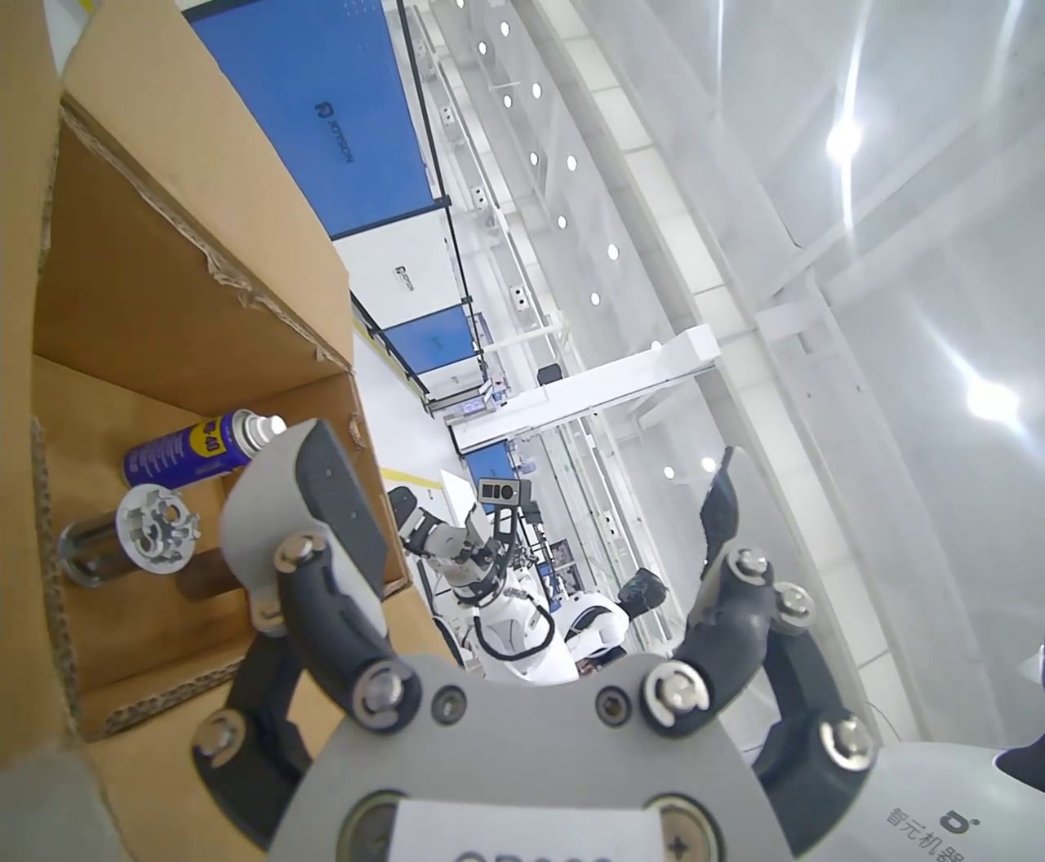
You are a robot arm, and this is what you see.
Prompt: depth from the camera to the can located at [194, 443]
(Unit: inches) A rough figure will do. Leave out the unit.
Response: 11

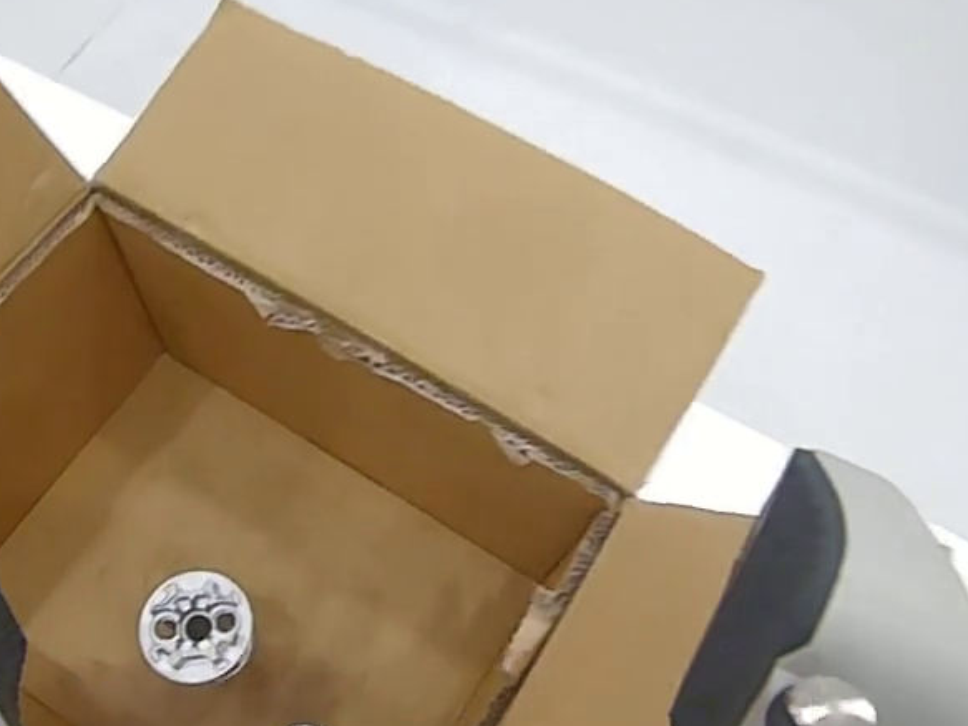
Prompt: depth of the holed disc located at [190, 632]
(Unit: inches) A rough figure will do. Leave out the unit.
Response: 16

